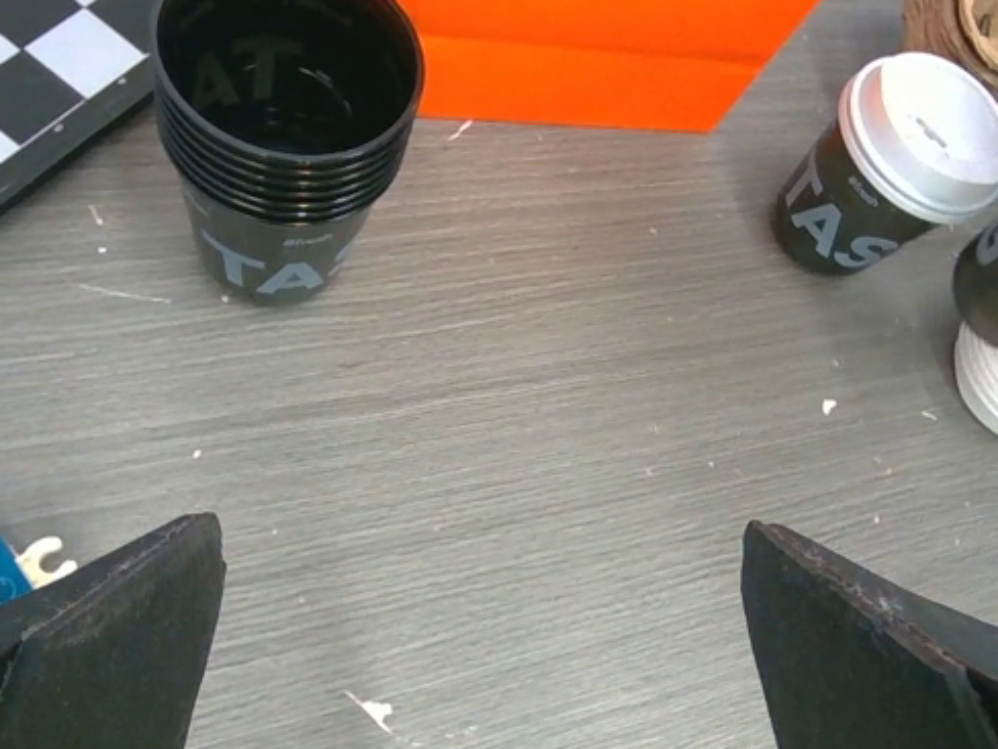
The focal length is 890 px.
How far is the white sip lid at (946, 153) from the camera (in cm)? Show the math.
Actual size ≈ 8.6 cm
Endpoints: (863, 70), (993, 200)
Size in the image = √((993 - 863)² + (200 - 70)²) = 184 px
Distance from the camera = focal length × actual size / size in the image = 890 × 8.6 / 184 = 41.6 cm
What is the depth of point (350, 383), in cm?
39.5
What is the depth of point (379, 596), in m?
0.367
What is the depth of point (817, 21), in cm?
57.3
